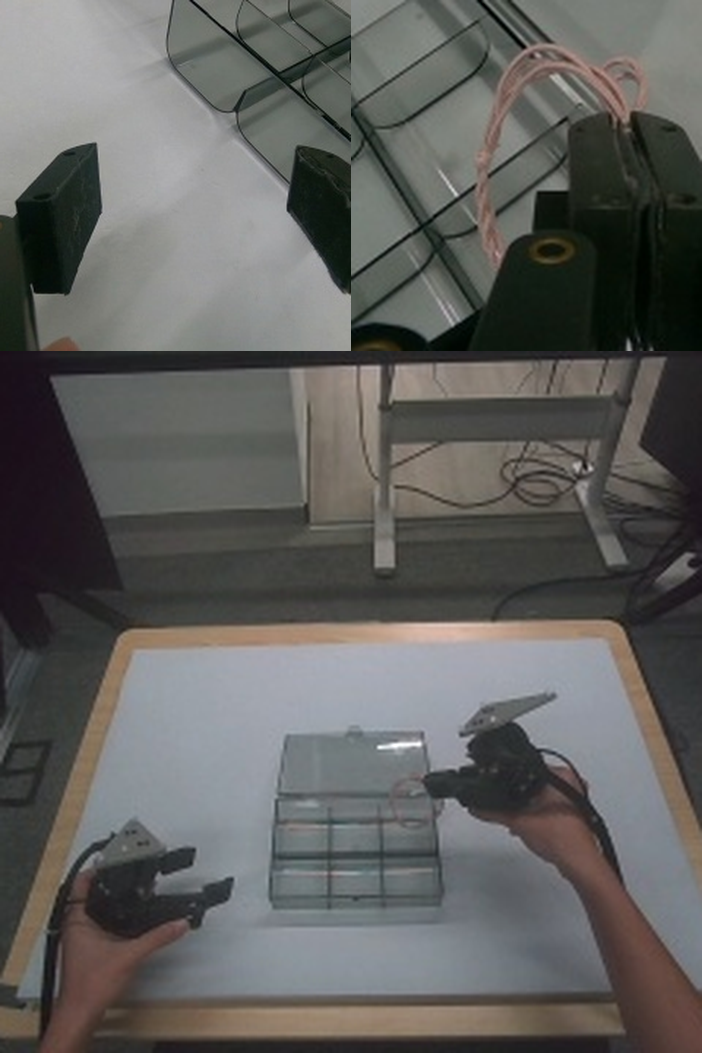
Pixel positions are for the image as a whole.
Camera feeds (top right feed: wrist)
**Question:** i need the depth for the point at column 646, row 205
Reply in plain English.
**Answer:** From where the picture was taken, the point at column 646, row 205 is about 8.1 centimeters away.

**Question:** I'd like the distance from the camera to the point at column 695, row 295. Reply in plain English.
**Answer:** From the viewpoint of this photo, the point at column 695, row 295 is 7.8 centimeters away.

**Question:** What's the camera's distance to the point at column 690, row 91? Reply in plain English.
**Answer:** Seen from the camera, the point at column 690, row 91 lies at a depth of 20.9 centimeters.

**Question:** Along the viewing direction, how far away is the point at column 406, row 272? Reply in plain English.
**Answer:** Looking through the camera, the point at column 406, row 272 is about 20.6 centimeters away.

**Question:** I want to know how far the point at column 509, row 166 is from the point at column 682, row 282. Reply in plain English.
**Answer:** distance from the point at column 509, row 166 to the point at column 682, row 282 is roughly 14.0 centimeters

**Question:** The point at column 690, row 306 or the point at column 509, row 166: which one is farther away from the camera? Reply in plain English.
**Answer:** Of the point at column 690, row 306 and the point at column 509, row 166, the more distant from the viewpoint is the point at column 509, row 166.

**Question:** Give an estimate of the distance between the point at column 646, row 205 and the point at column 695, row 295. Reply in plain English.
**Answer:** Between the point at column 646, row 205 and the point at column 695, row 295, the distance is 1.4 centimeters.

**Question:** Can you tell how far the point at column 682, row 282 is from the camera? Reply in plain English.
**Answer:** In this image, the depth of the point at column 682, row 282 is roughly 7.8 centimeters.

